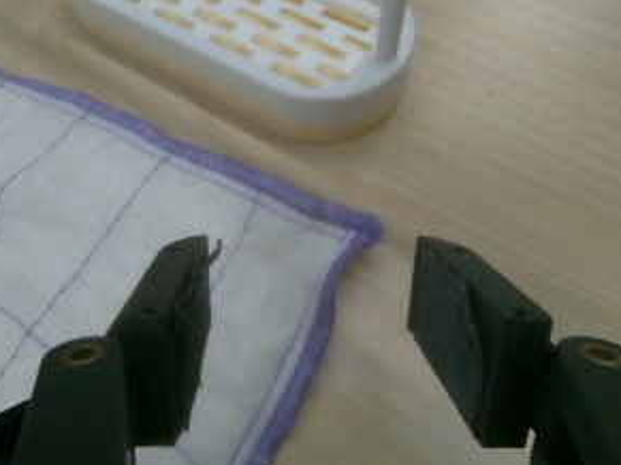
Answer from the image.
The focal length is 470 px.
- range to the point at (163,423): 7cm
- depth of the point at (126,20): 18cm
- Euclidean the point at (169,188)–the point at (126,20): 7cm
